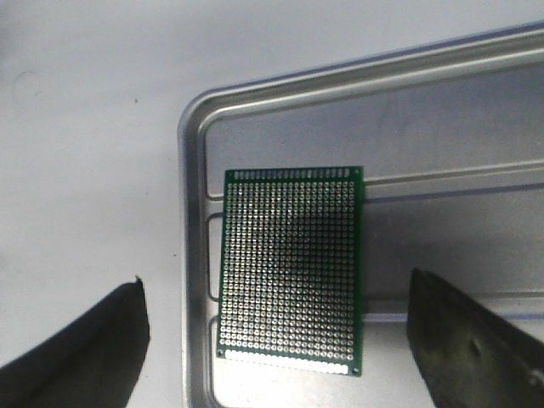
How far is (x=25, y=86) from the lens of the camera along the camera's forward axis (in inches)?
9.54

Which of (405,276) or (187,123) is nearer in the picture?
(405,276)

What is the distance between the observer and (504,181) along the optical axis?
0.507 ft

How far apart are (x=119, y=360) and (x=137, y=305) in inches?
0.57

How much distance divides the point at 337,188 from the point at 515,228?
0.213ft

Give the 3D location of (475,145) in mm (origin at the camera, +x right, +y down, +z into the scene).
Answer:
(78, -18, 159)

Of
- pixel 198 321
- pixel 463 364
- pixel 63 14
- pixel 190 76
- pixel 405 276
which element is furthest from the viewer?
pixel 63 14

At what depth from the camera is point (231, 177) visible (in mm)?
187

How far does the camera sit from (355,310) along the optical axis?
6.39 inches

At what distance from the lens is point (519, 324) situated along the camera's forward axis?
0.147 m

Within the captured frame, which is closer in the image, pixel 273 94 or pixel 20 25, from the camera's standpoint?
pixel 273 94

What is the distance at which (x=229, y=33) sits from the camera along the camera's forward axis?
0.664 feet

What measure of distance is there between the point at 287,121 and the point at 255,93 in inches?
0.78

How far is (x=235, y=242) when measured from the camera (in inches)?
7.18

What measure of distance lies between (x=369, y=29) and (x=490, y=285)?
11.3 cm

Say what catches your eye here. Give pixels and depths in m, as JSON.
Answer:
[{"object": "green perforated board", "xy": [291, 269], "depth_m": 0.173}, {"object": "silver tray", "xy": [191, 255], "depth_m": 0.187}]

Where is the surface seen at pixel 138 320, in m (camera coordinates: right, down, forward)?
(-0.034, 0.033, 0.108)

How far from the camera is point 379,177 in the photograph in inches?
6.66
